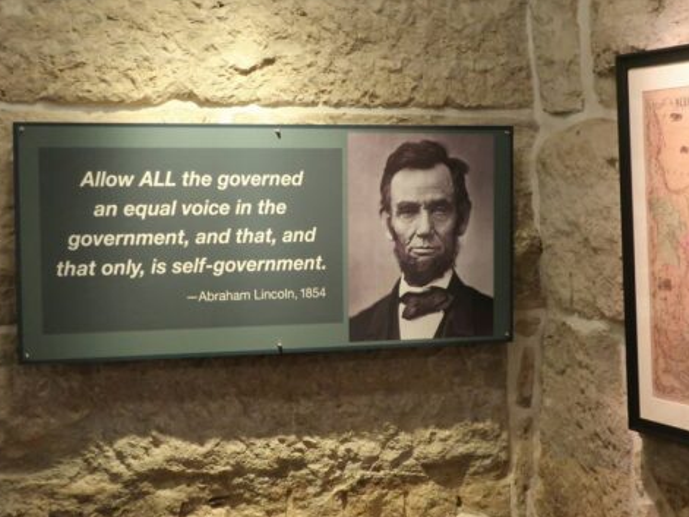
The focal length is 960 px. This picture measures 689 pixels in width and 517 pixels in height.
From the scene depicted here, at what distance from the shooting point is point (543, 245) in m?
1.82

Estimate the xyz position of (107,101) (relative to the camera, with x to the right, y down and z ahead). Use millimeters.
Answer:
(-408, -270, 1646)

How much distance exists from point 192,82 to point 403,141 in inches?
15.3

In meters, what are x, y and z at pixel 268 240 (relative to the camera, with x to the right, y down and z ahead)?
(-0.13, -0.03, 1.68)

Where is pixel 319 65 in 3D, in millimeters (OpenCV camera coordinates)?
(-45, -348, 1720)

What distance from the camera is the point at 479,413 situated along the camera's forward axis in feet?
6.00

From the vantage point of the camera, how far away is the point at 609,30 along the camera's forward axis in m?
1.61

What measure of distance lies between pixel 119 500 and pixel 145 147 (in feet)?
2.02

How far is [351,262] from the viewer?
1.72 meters

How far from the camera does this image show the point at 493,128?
1.76 meters

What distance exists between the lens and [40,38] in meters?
1.61

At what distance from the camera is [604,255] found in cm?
163

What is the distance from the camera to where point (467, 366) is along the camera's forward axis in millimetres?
1826

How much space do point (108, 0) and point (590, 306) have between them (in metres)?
0.99

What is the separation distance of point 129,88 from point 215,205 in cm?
25

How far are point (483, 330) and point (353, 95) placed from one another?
49 cm

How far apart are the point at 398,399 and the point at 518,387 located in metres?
0.24

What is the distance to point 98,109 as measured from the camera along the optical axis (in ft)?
5.41
